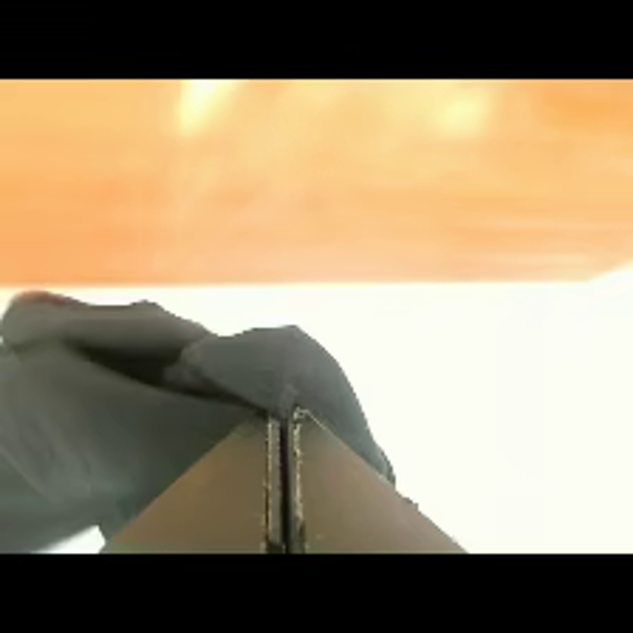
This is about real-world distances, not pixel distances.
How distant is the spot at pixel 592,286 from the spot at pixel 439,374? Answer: Best guess: 0.298 meters.
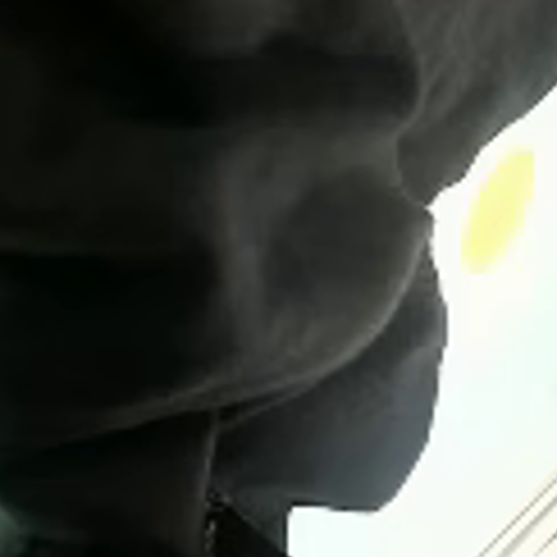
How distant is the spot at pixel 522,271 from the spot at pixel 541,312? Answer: Best guess: 0.035 meters.
